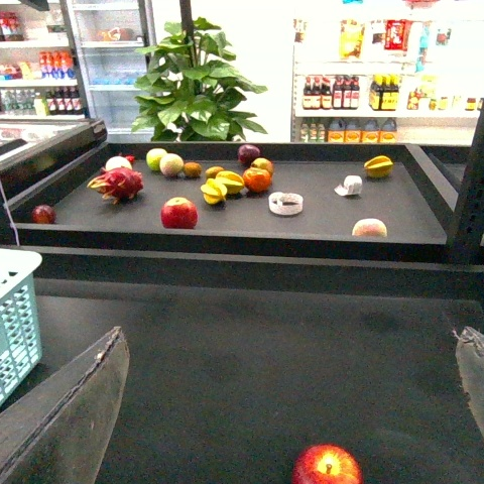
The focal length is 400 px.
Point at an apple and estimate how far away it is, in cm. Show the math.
Position in the image: (179, 214)
Opposite edges: (160, 212), (197, 212)
Apparent size = 197 - 160 = 37 px
True size ≈ 9.3 cm
Distance from the camera = focal length * true size / apparent size = 400 * 9.3 / 37 = 100.5 cm
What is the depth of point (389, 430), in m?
0.556
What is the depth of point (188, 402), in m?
0.604
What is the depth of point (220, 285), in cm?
84.7
